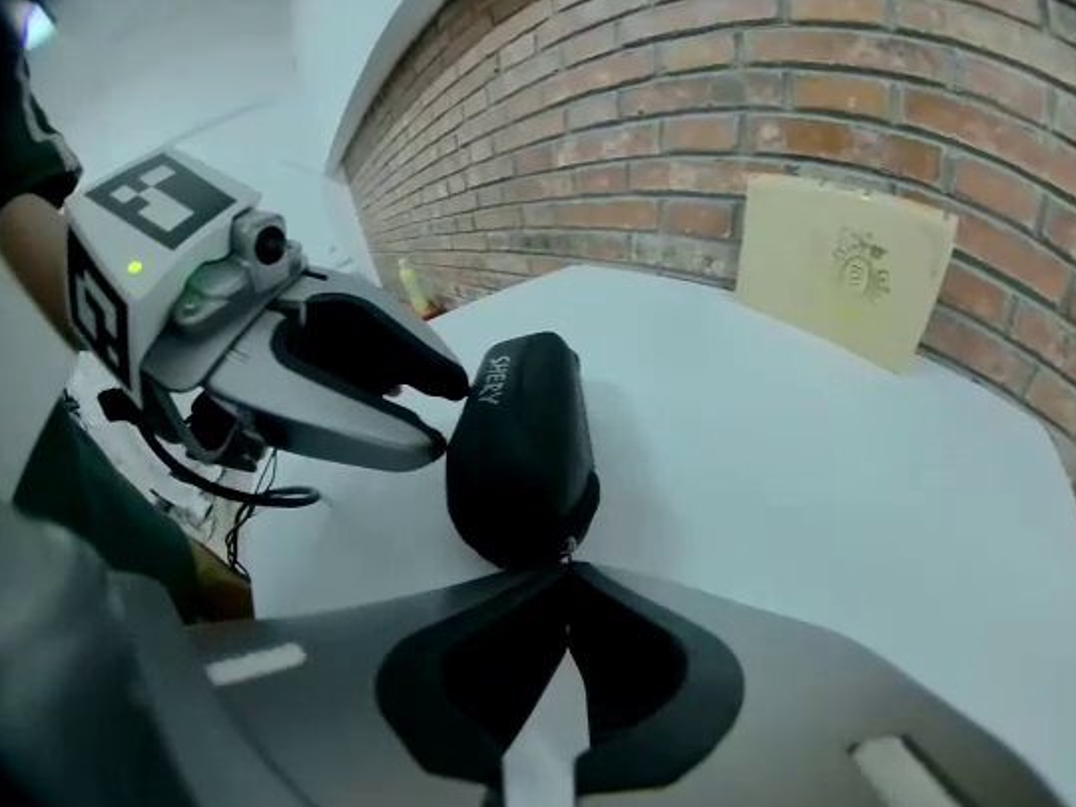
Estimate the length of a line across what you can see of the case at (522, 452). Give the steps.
Physical size: about 6.5 cm
Edge pixels: (446, 465), (589, 441)
Size in the image = sqrt((589 - 446)^2 + (465 - 441)^2) = 145 px
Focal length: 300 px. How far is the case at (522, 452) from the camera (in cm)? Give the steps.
Depth = focal length * physical size / size in the image = 300 * 6.5 / 145 = 13.4 cm
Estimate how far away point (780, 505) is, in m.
0.155
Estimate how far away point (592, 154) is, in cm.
42.1
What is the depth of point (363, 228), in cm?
166.1
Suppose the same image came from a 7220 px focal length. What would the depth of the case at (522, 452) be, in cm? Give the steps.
Depth = focal length * physical size / size in the image = 7220 * 6.5 / 145 = 323.7 cm
